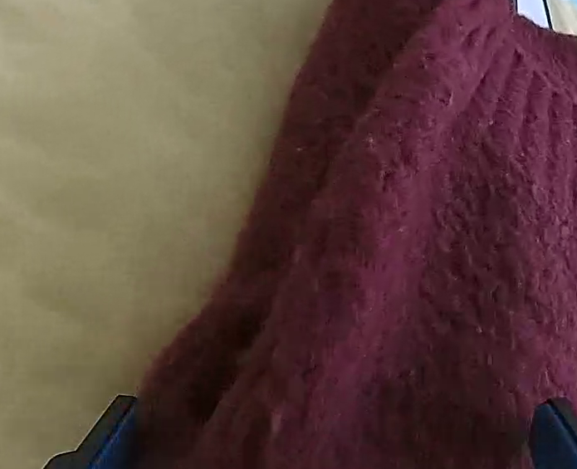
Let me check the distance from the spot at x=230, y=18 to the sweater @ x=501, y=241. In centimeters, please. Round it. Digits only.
13
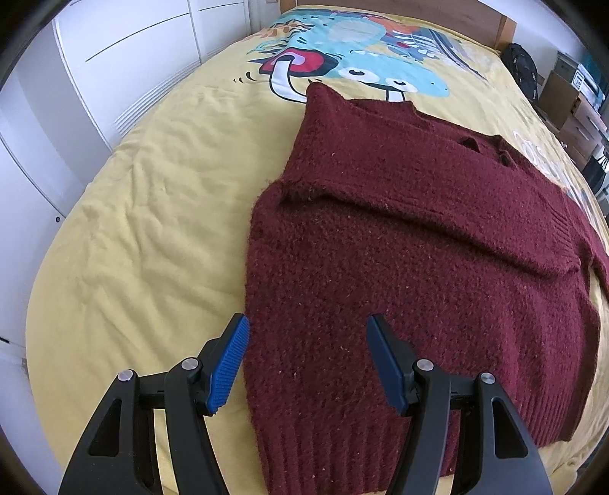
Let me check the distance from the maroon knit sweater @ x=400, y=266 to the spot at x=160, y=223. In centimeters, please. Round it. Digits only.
24
